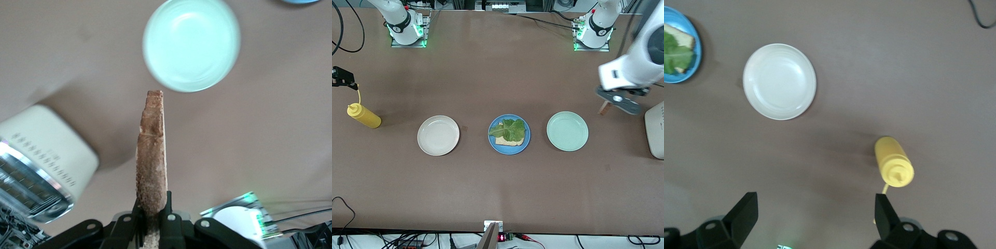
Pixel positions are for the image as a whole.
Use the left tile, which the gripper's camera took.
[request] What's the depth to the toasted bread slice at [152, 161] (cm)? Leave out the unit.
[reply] 12.5
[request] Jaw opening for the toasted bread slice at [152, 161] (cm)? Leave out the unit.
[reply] 1.9
